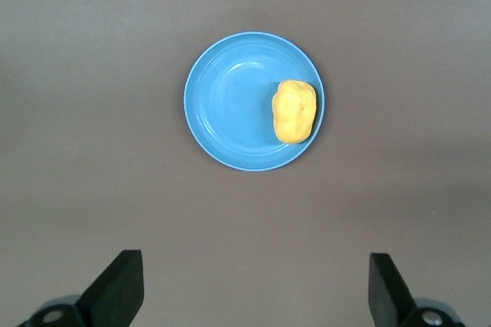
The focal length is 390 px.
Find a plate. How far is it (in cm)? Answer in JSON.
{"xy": [235, 80], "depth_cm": 55.9}
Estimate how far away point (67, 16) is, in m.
0.550
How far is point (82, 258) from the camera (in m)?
0.608
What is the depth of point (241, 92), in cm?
56.3
